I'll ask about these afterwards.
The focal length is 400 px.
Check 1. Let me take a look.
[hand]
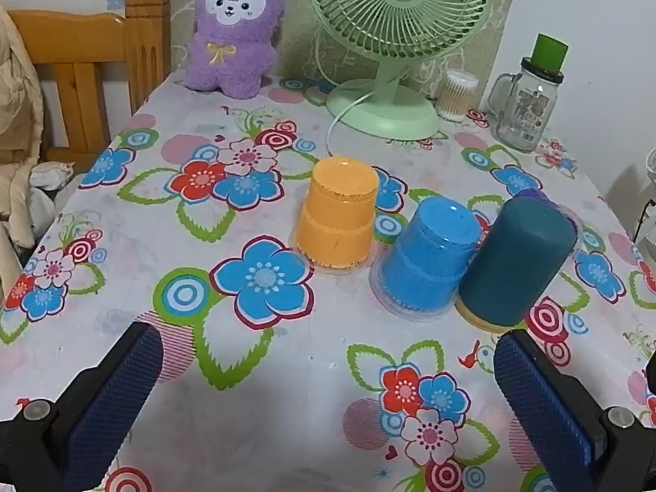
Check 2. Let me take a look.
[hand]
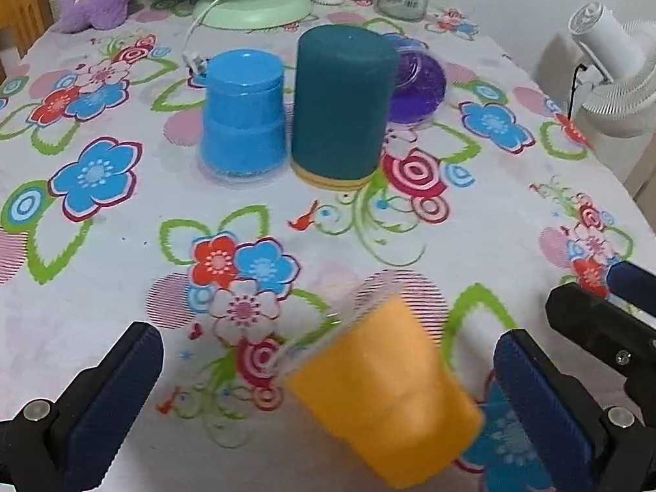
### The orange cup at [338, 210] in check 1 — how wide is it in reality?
Approximately 6cm

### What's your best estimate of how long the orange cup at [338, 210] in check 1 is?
Approximately 9cm

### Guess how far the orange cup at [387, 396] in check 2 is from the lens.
Approximately 14cm

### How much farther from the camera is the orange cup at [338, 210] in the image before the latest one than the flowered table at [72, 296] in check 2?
9cm

